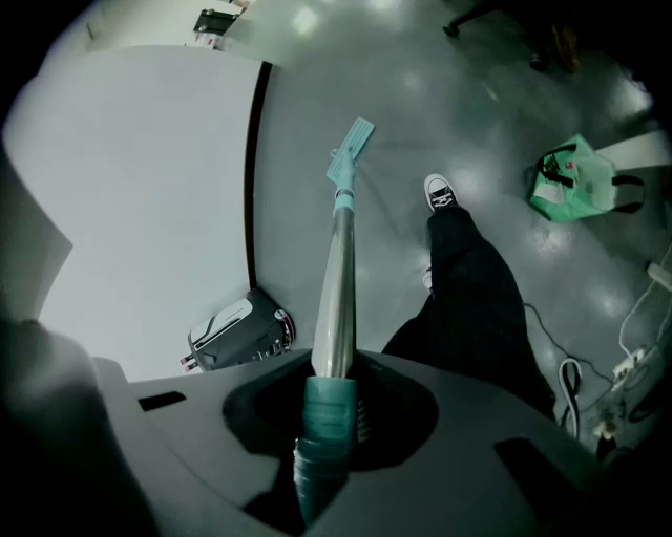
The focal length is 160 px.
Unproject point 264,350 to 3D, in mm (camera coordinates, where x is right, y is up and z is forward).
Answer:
(-837, -946, 1619)

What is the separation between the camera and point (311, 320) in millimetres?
1571

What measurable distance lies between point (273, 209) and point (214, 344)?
1.505 meters

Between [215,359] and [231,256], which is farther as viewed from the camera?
[231,256]

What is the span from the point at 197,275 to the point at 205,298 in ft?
1.121

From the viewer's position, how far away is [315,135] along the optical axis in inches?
33.41

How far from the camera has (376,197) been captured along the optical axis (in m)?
0.787

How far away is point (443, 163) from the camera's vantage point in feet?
1.769

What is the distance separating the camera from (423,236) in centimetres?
71.2

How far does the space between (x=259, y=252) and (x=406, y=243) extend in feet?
5.239

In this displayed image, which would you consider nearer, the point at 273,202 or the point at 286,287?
the point at 273,202

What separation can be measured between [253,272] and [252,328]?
30.70 inches

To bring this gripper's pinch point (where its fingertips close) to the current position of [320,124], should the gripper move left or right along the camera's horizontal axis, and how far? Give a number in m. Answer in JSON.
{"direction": "left", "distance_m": 0.094}

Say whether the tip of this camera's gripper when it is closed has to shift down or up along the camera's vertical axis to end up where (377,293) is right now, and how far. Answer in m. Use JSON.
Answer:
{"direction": "down", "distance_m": 0.102}

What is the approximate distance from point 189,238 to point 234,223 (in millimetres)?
481

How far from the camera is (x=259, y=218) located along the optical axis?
1.520m

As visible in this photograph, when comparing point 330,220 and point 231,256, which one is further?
point 231,256

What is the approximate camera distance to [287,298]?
1708 millimetres

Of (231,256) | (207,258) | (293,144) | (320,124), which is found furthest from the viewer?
(231,256)

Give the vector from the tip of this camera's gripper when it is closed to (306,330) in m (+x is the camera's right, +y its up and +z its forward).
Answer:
(-0.341, -0.652, 1.611)

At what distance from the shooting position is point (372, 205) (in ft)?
2.672

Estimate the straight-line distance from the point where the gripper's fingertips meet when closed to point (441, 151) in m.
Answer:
0.844

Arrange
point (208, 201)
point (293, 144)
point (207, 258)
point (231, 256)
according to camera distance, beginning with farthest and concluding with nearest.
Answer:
point (231, 256)
point (207, 258)
point (208, 201)
point (293, 144)

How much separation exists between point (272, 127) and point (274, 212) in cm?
75.4

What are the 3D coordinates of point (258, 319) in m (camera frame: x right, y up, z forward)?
(-0.909, -0.590, 1.699)

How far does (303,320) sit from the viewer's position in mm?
1661

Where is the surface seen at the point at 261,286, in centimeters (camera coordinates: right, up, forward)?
(-102.0, -24.5, 204.1)
